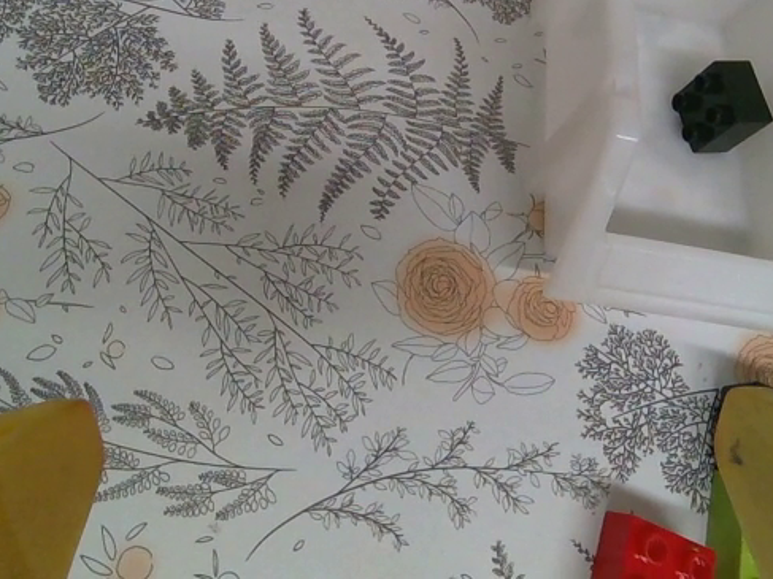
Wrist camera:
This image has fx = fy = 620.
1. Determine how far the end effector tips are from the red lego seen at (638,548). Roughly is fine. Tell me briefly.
Around 6 inches to the red lego seen at (638,548).
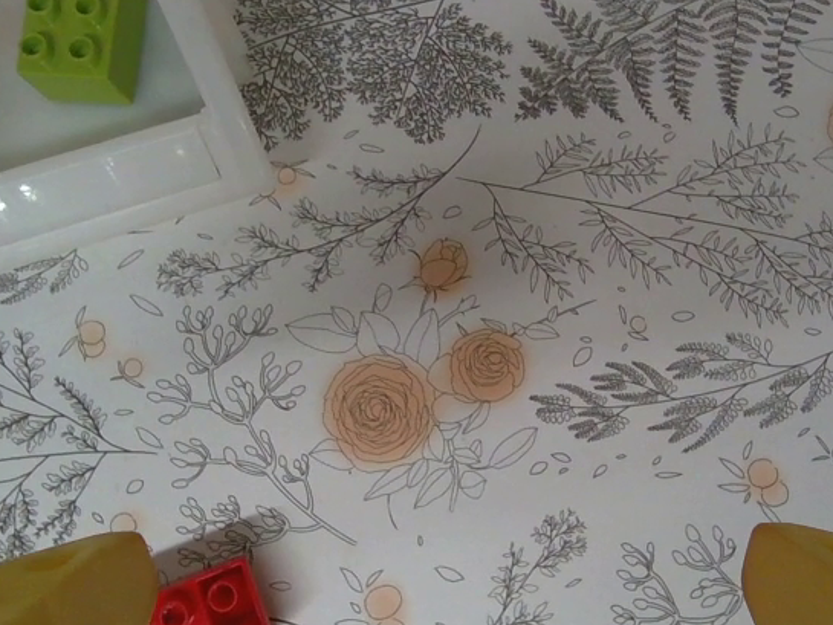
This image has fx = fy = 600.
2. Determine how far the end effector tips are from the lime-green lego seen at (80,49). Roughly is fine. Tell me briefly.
Around 8 inches to the lime-green lego seen at (80,49).
